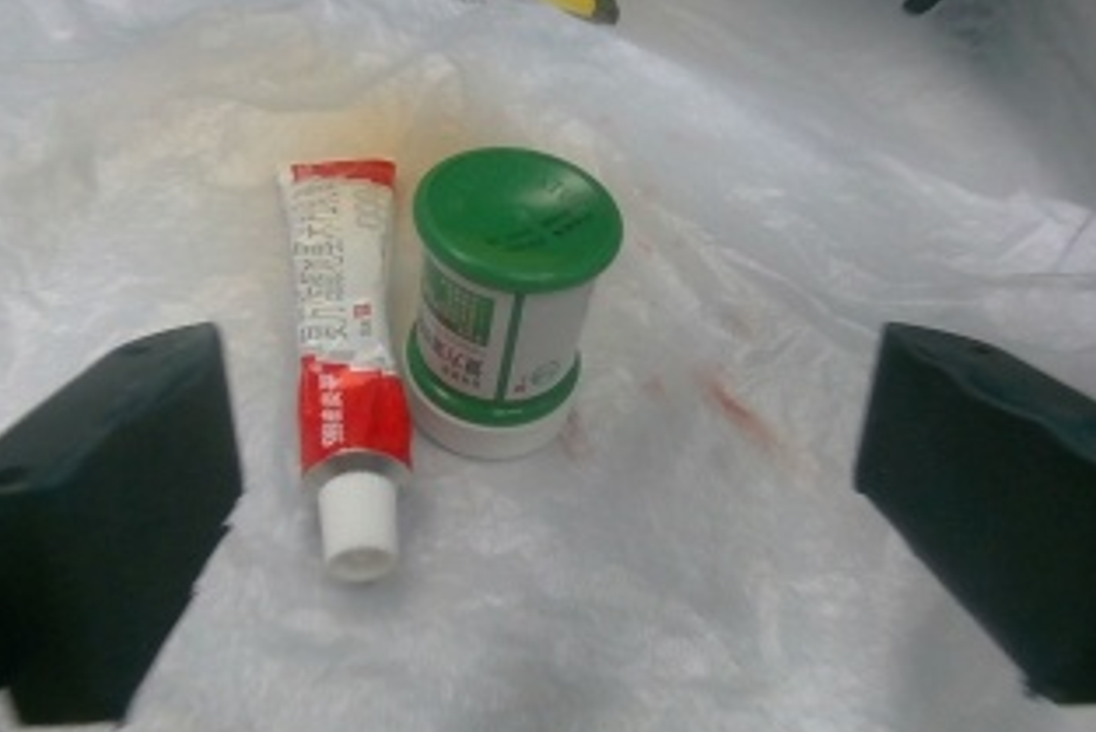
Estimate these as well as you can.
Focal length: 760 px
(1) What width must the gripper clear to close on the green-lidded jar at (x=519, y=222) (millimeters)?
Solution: 31 mm, roughly.
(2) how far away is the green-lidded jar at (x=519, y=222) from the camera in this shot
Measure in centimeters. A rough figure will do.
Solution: I'd say 14 cm.
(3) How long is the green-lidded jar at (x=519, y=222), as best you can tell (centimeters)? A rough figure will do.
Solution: It measures roughly 6 cm.
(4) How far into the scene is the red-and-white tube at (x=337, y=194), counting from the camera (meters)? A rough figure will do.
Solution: It's about 0.20 m away.
